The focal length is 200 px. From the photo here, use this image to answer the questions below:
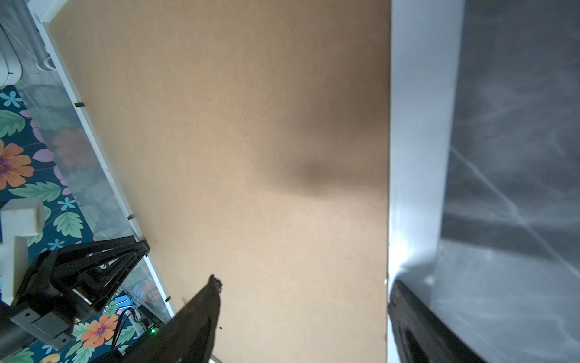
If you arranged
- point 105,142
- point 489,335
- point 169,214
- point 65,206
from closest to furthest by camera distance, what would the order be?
point 489,335 < point 169,214 < point 105,142 < point 65,206

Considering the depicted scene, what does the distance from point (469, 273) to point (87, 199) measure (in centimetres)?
65.8

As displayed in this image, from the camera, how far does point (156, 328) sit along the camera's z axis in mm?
474

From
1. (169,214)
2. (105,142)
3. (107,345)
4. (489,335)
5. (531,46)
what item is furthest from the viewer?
(107,345)

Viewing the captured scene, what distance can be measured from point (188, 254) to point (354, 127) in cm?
22.2

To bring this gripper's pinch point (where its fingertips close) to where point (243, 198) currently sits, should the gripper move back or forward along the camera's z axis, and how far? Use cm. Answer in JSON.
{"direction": "forward", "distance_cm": 4.2}

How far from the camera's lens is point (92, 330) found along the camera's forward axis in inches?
24.63

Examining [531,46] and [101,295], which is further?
[101,295]

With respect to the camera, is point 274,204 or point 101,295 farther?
point 101,295

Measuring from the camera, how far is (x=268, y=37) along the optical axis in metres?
0.090

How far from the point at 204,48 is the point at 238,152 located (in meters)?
0.054

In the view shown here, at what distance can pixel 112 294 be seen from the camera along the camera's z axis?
9.80 inches

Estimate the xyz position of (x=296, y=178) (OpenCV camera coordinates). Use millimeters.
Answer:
(-4, 1, 112)

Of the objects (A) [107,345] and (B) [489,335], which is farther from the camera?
(A) [107,345]

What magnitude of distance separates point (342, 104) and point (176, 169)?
0.481 feet

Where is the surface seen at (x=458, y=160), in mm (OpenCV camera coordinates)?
(68, -6, 89)

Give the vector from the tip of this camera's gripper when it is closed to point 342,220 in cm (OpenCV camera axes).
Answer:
(2.3, -2.7, 1.6)

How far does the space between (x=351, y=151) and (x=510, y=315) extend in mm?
110

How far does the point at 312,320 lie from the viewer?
0.487 ft

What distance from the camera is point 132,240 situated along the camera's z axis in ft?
0.898

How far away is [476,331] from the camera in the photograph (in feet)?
0.363

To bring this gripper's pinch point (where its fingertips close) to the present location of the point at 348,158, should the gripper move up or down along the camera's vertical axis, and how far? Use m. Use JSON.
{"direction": "up", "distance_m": 0.058}

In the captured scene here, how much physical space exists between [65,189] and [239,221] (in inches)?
28.62

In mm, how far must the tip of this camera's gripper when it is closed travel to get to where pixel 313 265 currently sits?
36

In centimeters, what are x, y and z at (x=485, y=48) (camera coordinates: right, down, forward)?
(6.6, -4.3, 7.2)

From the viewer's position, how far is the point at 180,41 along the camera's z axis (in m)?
0.115

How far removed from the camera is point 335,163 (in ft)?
0.326
